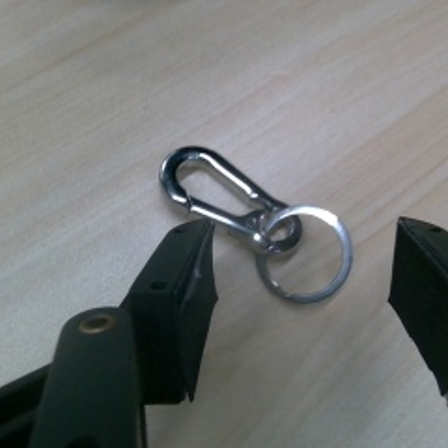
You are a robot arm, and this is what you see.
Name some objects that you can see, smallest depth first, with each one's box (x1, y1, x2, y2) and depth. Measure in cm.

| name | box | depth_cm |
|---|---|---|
| silver metal carabiner | [159, 147, 302, 254] | 12.9 |
| silver key ring | [256, 205, 353, 304] | 13.7 |

